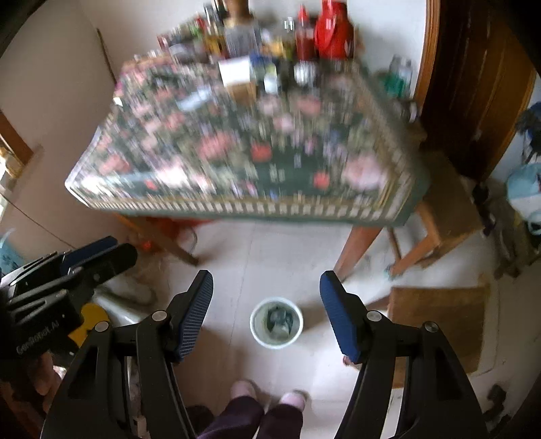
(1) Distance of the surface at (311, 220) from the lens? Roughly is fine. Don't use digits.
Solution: thirty centimetres
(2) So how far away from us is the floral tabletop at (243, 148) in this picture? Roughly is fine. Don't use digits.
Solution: twenty-six centimetres
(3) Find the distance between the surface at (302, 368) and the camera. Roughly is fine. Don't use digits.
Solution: sixty-eight centimetres
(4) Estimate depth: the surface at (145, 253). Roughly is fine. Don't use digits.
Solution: one hundred two centimetres
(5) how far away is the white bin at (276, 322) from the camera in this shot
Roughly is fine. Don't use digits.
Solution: seventy-six centimetres
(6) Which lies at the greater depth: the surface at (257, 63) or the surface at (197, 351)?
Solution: the surface at (197, 351)
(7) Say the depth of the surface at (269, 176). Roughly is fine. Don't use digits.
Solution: twenty-four centimetres
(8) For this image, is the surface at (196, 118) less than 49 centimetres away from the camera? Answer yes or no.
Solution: yes
